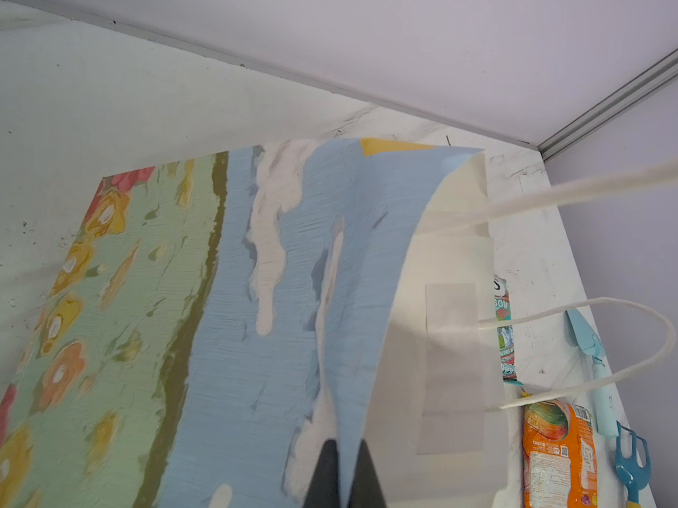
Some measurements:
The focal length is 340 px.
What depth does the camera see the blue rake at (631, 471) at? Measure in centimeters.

49.4 cm.

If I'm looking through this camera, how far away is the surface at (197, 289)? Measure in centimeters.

15.5 cm.

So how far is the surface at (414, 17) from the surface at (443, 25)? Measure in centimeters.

4.5 cm.

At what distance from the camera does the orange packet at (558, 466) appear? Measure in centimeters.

41.6 cm.

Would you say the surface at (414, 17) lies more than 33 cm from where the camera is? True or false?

True.

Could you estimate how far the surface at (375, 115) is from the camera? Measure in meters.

0.527 m.

